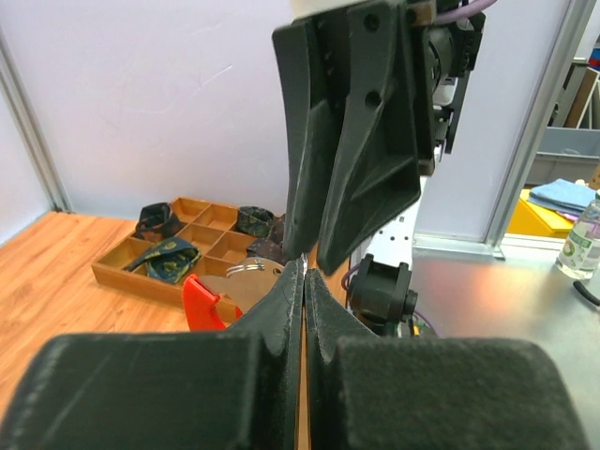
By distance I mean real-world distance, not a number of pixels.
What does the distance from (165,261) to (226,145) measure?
0.908 feet

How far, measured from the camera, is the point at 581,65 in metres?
3.31

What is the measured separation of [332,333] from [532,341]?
0.62 metres

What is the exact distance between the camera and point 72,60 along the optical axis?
28.02 inches

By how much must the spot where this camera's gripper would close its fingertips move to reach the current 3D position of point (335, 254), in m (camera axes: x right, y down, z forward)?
(0.014, -0.007, 0.015)

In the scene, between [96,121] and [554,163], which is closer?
[96,121]

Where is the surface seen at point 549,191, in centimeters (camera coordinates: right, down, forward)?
(78.9, -11.8, 117.2)

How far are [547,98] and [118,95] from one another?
80.5cm

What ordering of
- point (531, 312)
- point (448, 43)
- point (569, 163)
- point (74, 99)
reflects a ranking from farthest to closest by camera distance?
point (569, 163), point (74, 99), point (531, 312), point (448, 43)

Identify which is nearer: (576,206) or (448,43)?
(448,43)

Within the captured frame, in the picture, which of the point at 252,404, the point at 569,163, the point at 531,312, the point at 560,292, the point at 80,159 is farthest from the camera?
the point at 569,163

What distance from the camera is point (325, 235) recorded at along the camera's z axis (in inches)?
6.39

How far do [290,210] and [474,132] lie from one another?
616 millimetres

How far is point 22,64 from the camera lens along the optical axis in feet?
2.39

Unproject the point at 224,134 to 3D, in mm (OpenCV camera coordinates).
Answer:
(-167, -192, 751)

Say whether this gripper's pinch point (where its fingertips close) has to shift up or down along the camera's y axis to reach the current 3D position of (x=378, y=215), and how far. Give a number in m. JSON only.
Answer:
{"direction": "up", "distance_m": 0.025}

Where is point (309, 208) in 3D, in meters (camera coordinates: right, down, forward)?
(0.002, -0.010, 0.184)

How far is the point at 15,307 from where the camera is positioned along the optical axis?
0.61 m

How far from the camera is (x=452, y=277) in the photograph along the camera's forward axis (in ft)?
2.28

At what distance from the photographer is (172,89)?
0.71 metres

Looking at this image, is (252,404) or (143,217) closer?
(252,404)

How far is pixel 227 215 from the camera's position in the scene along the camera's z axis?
80.3cm

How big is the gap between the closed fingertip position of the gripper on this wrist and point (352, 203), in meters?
0.04

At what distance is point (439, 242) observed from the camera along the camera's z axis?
0.79 meters

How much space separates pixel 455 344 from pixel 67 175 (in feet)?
3.35

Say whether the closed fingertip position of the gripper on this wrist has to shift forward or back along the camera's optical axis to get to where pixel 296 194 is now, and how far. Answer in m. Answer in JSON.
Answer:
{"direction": "forward", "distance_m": 0.032}

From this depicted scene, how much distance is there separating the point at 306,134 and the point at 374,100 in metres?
0.04
